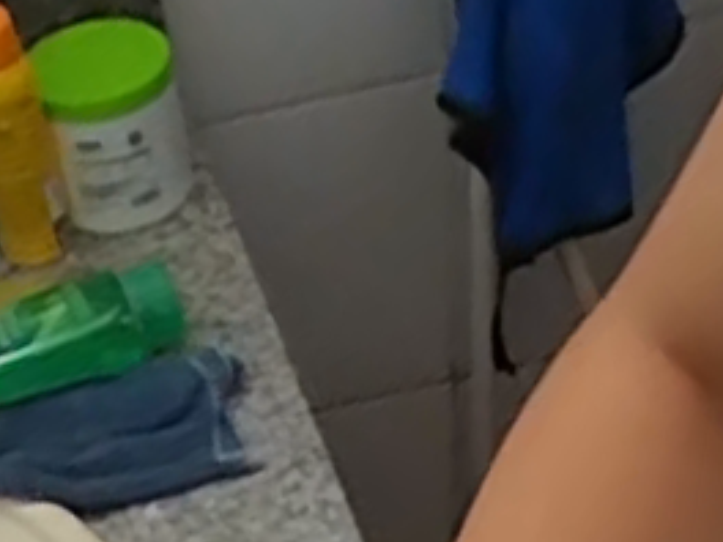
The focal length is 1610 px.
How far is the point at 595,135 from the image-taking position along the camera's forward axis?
1.077 metres

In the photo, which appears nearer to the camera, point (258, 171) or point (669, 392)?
point (669, 392)

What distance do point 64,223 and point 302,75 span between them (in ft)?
0.798

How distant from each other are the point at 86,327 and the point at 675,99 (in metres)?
0.467

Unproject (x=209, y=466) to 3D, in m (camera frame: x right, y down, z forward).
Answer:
(-0.076, 0.098, 0.802)

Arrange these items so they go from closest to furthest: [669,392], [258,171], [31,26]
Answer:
1. [669,392]
2. [31,26]
3. [258,171]

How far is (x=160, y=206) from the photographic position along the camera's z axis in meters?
0.960

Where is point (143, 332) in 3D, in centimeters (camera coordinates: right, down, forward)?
(-11.6, 3.3, 85.0)

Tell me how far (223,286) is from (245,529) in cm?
18.2

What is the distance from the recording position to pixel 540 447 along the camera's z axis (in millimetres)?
461

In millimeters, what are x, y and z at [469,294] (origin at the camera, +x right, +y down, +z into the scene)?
(82, 18, 1255)

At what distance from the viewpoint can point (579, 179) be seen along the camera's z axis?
1.080m

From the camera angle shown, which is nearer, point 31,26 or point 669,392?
point 669,392

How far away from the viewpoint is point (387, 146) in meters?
1.174

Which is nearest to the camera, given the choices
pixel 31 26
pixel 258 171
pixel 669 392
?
pixel 669 392

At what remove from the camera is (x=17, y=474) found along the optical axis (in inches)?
30.79

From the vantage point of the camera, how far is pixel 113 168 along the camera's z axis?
934 millimetres

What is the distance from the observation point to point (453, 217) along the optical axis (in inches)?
48.36

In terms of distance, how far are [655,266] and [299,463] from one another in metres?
0.388

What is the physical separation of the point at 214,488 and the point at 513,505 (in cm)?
35.9

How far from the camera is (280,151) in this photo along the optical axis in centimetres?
113.3

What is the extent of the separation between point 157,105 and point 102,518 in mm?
263
